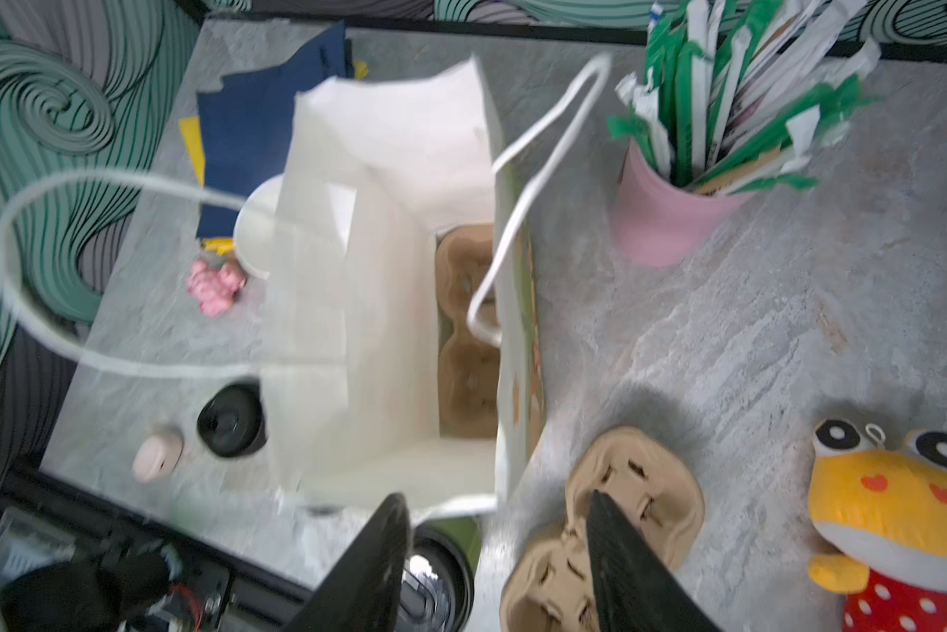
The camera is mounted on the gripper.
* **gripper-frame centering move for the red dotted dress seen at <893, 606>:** 0.317 m right / 0.235 m down
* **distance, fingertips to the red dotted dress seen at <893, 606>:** 0.404 m
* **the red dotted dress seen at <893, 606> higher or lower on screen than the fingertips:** lower
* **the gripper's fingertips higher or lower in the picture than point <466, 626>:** higher
